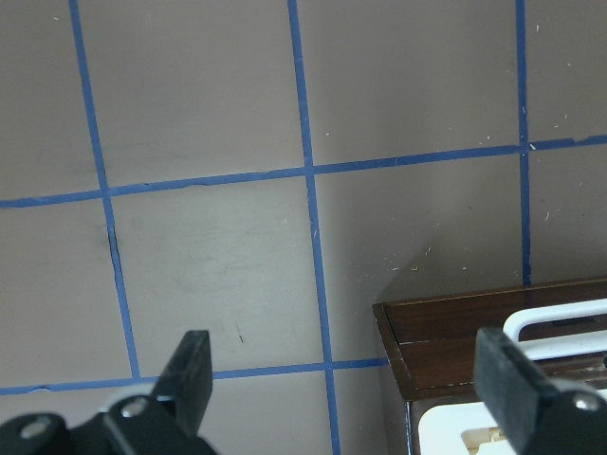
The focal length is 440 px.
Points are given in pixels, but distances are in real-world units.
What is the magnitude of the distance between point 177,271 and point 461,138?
358 millimetres

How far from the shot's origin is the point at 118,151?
0.503 meters

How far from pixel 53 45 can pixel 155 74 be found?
4.60 inches

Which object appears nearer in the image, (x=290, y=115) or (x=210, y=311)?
(x=290, y=115)

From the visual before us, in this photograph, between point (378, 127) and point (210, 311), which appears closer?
point (378, 127)

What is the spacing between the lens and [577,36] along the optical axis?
47.1 cm

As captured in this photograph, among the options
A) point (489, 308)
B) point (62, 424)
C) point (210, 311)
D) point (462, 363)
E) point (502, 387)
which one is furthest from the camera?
point (210, 311)

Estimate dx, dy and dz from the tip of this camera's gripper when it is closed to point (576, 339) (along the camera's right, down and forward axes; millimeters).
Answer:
(210, 56, 211)

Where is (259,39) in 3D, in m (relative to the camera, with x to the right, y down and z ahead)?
(-0.056, -0.203, 0.481)

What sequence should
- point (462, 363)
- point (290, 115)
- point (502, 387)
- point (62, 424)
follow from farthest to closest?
1. point (290, 115)
2. point (462, 363)
3. point (502, 387)
4. point (62, 424)

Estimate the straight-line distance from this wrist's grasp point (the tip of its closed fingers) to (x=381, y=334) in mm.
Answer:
287

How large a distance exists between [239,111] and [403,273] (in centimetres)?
26.2

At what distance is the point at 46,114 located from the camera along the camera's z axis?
0.499 metres

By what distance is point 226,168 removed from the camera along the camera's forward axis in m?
0.503

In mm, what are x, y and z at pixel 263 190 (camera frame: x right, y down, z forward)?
(-54, -41, 505)

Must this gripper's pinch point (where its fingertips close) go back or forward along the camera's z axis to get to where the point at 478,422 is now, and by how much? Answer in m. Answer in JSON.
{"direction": "forward", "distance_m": 0.149}

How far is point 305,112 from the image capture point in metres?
0.491

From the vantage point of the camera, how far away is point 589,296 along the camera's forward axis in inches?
18.17

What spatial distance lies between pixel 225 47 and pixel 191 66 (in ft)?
0.141

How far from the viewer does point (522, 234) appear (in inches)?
19.85

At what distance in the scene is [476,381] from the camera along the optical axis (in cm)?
14.2

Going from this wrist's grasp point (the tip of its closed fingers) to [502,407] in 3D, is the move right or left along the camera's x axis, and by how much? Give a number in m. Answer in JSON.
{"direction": "right", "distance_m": 0.041}

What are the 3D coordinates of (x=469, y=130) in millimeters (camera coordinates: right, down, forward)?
(174, -106, 488)

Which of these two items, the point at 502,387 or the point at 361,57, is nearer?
the point at 502,387

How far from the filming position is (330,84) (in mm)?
486

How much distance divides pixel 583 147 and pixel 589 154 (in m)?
0.011

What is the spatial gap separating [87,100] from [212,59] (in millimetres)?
149
